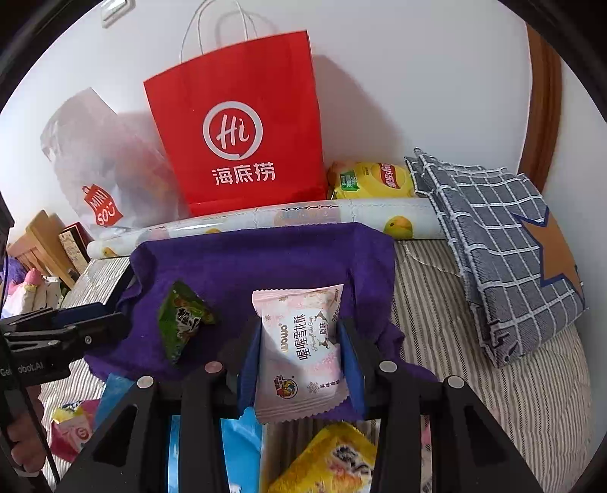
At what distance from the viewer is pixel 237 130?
25.8 centimetres

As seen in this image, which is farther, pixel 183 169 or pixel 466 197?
pixel 183 169

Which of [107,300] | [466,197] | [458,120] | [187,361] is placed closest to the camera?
[187,361]

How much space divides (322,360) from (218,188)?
30.9 cm

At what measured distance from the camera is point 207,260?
0.307m

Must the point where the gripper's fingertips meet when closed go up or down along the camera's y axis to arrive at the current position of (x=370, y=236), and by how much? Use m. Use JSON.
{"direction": "up", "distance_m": 0.067}

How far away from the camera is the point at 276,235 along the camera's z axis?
293mm

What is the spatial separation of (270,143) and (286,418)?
28.9cm

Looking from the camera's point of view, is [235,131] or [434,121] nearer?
[235,131]

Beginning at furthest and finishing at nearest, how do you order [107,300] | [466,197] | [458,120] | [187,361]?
1. [458,120]
2. [466,197]
3. [107,300]
4. [187,361]

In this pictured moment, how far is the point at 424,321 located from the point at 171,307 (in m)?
0.252

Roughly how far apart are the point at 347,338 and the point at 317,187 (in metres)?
0.257

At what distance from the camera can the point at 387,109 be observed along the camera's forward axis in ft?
1.013

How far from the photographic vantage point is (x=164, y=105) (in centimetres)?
22.4

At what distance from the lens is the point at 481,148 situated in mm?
316

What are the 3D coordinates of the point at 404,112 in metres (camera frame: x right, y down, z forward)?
(0.178, -0.257, 0.307)

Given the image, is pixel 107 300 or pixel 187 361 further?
pixel 107 300

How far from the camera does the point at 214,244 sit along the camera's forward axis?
0.999ft

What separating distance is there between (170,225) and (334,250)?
0.244 metres

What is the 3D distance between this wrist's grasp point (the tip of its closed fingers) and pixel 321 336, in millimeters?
29

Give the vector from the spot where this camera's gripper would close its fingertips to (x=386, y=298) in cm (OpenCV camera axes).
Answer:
(7.8, -0.5, 7.2)

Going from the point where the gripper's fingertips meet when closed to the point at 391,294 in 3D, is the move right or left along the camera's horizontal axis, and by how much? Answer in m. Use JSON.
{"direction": "right", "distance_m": 0.087}

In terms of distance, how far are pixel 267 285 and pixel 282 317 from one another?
0.157 meters

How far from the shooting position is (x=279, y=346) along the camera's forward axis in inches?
4.00

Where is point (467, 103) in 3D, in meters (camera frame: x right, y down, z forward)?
(0.303, -0.289, 0.261)

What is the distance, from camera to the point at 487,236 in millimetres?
223

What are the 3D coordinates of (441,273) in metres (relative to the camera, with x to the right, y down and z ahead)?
(0.178, 0.013, 0.255)
